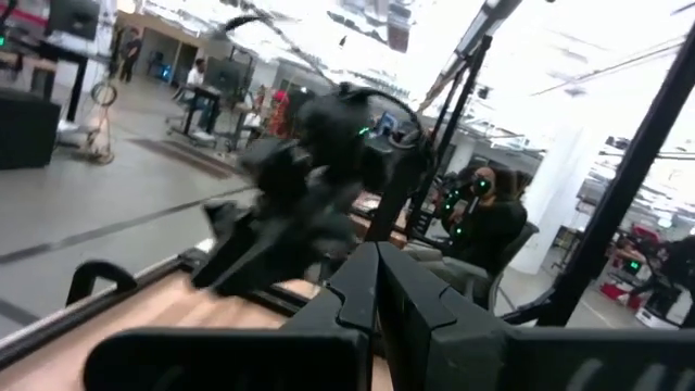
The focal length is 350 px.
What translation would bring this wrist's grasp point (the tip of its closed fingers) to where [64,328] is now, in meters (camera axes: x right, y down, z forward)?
(-0.409, 0.163, 0.377)

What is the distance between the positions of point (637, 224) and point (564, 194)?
1220mm

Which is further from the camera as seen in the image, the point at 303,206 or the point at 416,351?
the point at 303,206

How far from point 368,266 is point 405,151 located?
0.958 ft

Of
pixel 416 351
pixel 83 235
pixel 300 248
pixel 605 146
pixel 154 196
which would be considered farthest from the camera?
pixel 605 146

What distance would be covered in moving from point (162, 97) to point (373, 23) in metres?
3.60

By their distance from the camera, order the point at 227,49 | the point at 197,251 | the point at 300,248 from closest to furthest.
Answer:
the point at 300,248
the point at 197,251
the point at 227,49

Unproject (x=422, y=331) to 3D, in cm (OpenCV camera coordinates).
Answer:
(1.3, 2.5, 6.4)

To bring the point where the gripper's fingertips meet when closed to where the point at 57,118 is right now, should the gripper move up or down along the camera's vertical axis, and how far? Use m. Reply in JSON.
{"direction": "up", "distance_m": 0.693}

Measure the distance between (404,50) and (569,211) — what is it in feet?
10.31

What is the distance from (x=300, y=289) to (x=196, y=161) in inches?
180.80

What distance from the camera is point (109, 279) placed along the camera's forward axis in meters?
0.60

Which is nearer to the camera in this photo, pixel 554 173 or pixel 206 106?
pixel 554 173

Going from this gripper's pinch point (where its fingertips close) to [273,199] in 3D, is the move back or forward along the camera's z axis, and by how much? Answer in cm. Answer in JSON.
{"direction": "forward", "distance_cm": 21.3}

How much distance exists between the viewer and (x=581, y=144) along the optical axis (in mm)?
4507

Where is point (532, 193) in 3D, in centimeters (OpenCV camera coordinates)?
(249.8, -6.1, 477.5)

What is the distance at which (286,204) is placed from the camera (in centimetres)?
32.2

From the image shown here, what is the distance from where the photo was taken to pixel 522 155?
5.04 m

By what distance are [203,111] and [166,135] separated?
2.211ft

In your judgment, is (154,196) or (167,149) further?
(167,149)

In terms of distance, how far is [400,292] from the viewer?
0.08 m

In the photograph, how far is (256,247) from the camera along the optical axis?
0.31 meters

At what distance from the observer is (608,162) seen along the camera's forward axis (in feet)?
14.92

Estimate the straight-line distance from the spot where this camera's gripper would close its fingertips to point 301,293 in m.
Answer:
0.74

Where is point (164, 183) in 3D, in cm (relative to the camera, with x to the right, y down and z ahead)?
(-196.2, -16.3, 370.6)

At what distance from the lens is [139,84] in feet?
18.34

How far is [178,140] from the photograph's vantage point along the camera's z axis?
5367 mm
